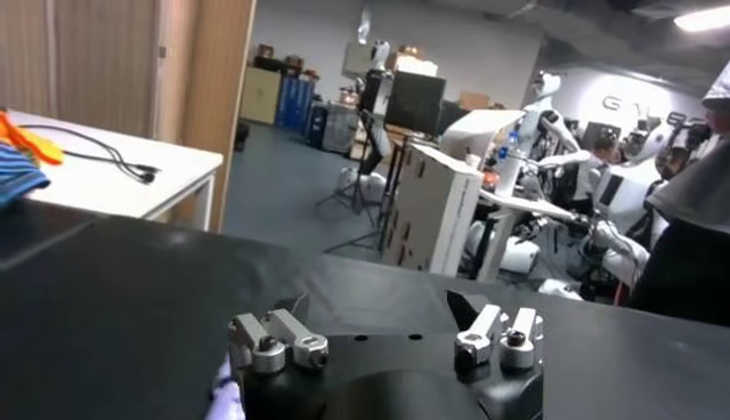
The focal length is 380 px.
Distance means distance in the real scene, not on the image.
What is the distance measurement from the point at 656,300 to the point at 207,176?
1281mm

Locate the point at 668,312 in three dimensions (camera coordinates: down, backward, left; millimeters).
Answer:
(260, -1008, -824)

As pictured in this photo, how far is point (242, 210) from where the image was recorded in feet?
9.511

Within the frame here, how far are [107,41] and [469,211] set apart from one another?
1650 millimetres

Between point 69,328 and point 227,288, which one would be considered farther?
point 227,288

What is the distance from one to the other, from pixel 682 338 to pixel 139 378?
80.4 centimetres

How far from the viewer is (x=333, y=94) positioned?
21.093 feet

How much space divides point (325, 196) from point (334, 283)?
10.563 feet

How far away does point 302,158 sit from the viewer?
5.185 m

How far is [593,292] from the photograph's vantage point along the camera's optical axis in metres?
2.068

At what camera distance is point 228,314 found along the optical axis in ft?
1.376

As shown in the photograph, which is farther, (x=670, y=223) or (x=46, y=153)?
(x=670, y=223)

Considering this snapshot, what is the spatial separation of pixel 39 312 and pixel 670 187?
142.1 cm

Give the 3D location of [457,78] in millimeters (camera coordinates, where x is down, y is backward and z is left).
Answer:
(-2243, -6122, -1522)

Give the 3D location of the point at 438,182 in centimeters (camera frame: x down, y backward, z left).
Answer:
(-12.9, -143.8, -28.2)

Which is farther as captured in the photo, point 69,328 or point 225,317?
point 225,317

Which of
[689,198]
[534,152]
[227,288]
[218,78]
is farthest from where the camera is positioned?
[534,152]

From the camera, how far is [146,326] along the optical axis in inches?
14.60

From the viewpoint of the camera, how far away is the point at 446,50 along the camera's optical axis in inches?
236.93

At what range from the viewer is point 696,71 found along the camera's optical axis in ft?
18.810

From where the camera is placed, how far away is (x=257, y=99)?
20.623 ft

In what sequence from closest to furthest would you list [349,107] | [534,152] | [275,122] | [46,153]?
[46,153] → [534,152] → [349,107] → [275,122]

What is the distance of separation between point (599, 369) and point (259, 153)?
4.813m
